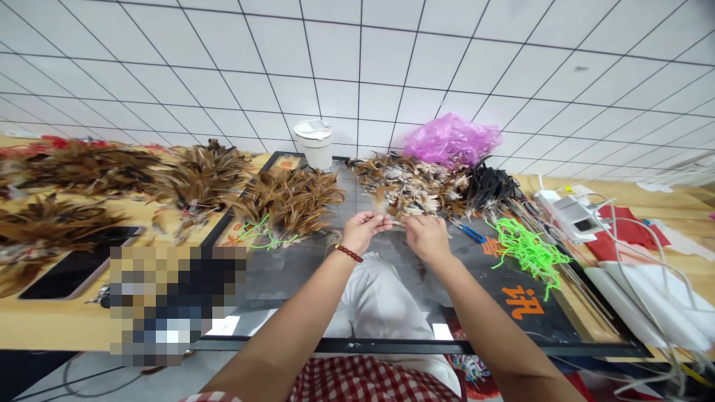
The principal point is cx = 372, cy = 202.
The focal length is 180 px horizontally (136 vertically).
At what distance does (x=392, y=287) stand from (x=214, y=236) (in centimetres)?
42.1

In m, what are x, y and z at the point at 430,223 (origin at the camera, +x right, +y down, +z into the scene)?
(0.111, 0.052, 0.336)

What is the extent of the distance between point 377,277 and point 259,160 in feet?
1.885

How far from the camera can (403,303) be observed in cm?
40.8

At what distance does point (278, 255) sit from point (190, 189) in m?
0.860

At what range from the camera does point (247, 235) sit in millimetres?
378

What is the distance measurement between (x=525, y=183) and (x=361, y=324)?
757mm

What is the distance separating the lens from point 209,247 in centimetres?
35.7

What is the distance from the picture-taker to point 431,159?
45.5cm

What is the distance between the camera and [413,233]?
335 millimetres

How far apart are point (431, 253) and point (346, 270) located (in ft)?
0.504

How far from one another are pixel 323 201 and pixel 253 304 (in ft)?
0.906

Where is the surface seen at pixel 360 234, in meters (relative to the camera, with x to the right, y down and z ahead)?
(-0.022, 0.078, 0.325)

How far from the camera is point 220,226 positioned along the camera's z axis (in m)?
0.383

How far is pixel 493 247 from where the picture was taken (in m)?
0.413

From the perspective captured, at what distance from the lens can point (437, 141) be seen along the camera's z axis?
39.5cm

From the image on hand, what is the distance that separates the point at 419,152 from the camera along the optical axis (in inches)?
17.91

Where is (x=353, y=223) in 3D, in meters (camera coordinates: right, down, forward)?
(-0.038, 0.055, 0.350)

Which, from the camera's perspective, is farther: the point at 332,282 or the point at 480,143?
the point at 480,143
